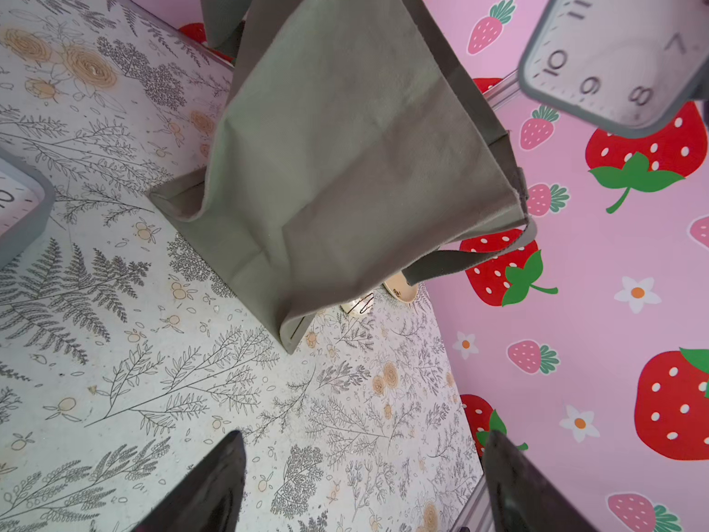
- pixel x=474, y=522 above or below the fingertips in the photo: below
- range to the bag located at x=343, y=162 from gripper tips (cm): 21.1
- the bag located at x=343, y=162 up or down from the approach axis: up
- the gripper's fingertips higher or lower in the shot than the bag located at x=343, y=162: lower
